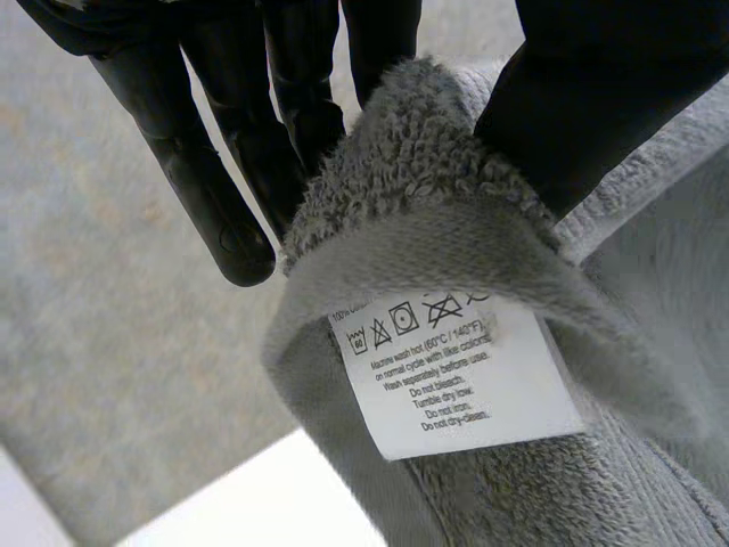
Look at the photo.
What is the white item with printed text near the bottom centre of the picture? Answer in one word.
Label
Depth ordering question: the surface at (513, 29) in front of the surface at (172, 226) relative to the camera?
No.
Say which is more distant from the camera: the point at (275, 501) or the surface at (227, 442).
The surface at (227, 442).
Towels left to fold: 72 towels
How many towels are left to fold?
72 towels
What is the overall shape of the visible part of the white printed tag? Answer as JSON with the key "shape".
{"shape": "four-sided"}
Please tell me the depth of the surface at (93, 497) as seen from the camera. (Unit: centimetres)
64.1cm.
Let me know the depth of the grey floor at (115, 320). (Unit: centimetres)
63.8cm.
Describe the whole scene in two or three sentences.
A black robotic hand holds a fluffy grey fabric item with a folded-over edge. A white care tag with washing symbols and printed instructions hangs from it. Behind it are a mottled greyish surface and a plain bright white area.
